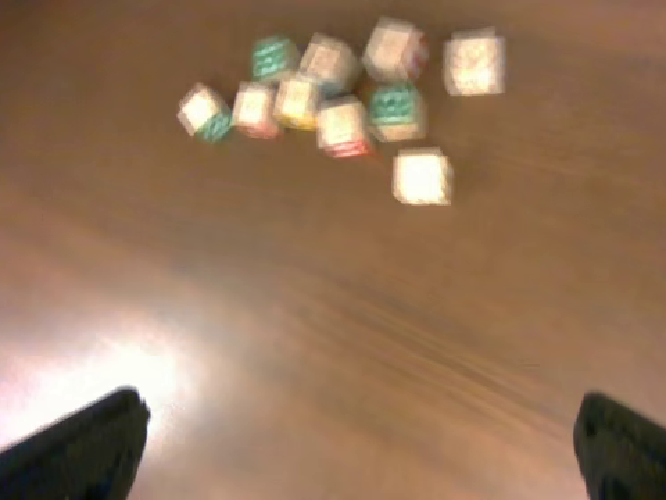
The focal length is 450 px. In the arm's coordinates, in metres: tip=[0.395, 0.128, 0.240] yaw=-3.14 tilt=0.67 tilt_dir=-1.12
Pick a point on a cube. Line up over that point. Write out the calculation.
Cube: pixel (203, 115)
Going straight down, the gripper lands at: (471, 350)
Error right in the picture ~ -0.223 m
Error up in the picture ~ 0.199 m
Picture right, in the arm's axes = (cos(yaw), sin(yaw)) = (cos(-3.14), sin(-3.14)) = (-1.000, -0.002)
Picture up, in the arm's axes = (-sin(yaw), cos(yaw)) = (0.002, -1.000)
Move = error right * picture right + error up * picture up = -0.223 * (-1.000, -0.002) + 0.199 * (0.002, -1.000) = (0.223, -0.199) m
New position = tip + move = (0.395, 0.128) + (0.223, -0.199) = (0.618, -0.071) m
Distance to move = sqrt(0.223**2 + (-0.199)**2) = 0.299 m
Lined up already (within 0.02 m)? 0.299 >= 0.02, so no
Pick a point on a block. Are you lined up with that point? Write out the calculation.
Block: pixel (475, 47)
Going straight down, the gripper lands at: (471, 350)
Error right in the picture ~ 0.013 m
Error up in the picture ~ 0.215 m
Picture right, in the arm's axes = (cos(yaw), sin(yaw)) = (cos(-3.14), sin(-3.14)) = (-1.000, -0.002)
Picture up, in the arm's axes = (-sin(yaw), cos(yaw)) = (0.002, -1.000)
Move = error right * picture right + error up * picture up = 0.013 * (-1.000, -0.002) + 0.215 * (0.002, -1.000) = (-0.013, -0.215) m
New position = tip + move = (0.395, 0.128) + (-0.013, -0.215) = (0.382, -0.087) m
Distance to move = sqrt((-0.013)**2 + (-0.215)**2) = 0.215 m
Lined up (within 0.02 m)? 0.215 >= 0.02, so no
